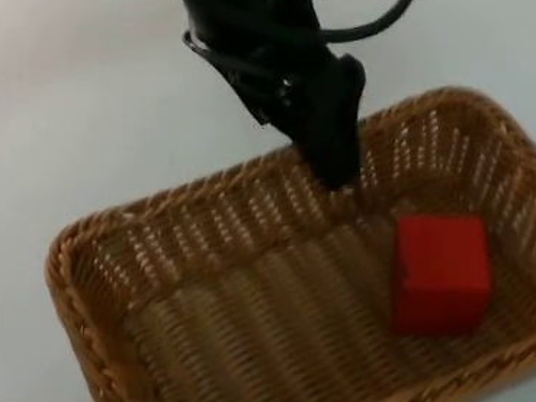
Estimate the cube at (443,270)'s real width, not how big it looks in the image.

Approx. 5.3cm

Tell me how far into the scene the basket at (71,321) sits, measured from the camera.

Approx. 46.5cm

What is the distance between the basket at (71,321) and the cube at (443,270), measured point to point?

Approx. 20.1cm

